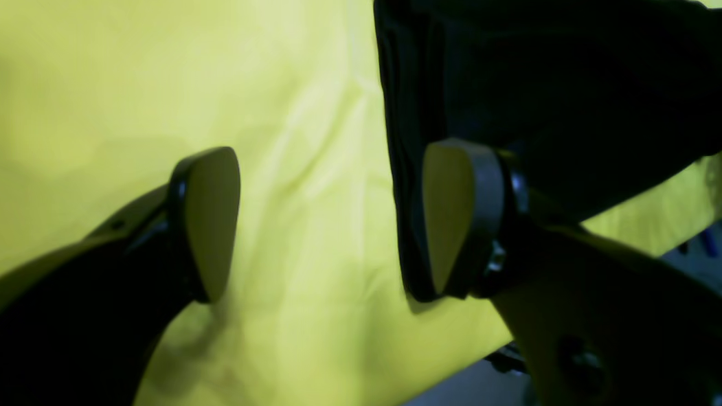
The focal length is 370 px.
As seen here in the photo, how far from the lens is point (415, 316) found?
0.741 ft

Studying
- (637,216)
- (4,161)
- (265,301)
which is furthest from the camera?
(637,216)

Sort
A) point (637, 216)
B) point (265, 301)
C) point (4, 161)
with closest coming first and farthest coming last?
point (4, 161) < point (265, 301) < point (637, 216)

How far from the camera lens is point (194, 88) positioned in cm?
15.3

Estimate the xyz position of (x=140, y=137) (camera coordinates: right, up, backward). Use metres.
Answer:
(-0.087, 0.026, -0.141)

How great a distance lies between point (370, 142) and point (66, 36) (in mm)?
141

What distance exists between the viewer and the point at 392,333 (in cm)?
21.7

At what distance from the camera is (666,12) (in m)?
0.393

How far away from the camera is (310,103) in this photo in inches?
7.38

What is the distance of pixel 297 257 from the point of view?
0.182 meters

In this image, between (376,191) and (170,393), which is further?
(376,191)

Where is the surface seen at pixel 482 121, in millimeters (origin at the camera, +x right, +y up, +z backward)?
(84, 57, -261)

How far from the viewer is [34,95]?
0.395ft

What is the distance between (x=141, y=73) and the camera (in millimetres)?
141

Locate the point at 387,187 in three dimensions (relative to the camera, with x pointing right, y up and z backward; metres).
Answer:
(0.014, 0.009, -0.213)

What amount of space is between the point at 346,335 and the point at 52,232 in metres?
0.138

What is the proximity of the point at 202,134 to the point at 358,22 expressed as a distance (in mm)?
110

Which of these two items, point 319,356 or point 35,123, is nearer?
point 35,123

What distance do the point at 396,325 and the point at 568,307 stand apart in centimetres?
15.7

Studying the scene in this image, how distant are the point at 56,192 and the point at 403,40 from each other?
0.603 ft

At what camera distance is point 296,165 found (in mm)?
182

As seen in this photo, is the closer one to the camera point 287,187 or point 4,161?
point 4,161

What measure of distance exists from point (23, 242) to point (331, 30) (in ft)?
0.538
